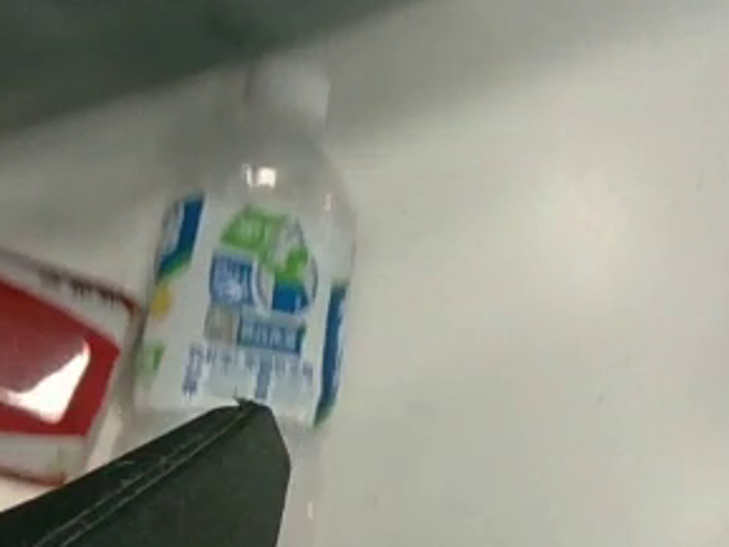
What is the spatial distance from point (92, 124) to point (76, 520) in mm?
344

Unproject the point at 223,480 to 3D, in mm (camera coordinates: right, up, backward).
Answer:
(-16, -24, -134)

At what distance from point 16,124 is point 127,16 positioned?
0.104 meters

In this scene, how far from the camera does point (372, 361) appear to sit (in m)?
0.444

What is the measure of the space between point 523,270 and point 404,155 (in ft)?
0.229

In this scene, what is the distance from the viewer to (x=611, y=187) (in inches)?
19.11

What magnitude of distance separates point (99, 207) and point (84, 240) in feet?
0.044

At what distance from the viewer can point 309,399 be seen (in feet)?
1.229

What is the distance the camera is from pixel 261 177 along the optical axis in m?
0.389

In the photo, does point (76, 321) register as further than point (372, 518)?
No

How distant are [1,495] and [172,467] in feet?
0.989

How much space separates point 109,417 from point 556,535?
0.184 meters

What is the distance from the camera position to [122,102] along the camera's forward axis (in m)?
0.438

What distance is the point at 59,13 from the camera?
301mm

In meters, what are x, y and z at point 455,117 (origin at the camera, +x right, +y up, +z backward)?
(0.040, 0.067, -0.472)

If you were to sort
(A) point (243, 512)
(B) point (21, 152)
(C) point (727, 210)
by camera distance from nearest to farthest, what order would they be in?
(A) point (243, 512), (B) point (21, 152), (C) point (727, 210)

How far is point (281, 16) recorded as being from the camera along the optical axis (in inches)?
15.57

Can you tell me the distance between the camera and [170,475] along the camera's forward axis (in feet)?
0.393

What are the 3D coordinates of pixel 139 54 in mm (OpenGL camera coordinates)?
(-68, 69, -370)

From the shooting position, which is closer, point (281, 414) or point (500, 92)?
point (281, 414)

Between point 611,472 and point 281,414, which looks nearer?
point 281,414

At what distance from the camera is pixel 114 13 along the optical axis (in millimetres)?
317

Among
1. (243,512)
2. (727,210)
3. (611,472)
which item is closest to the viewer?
(243,512)
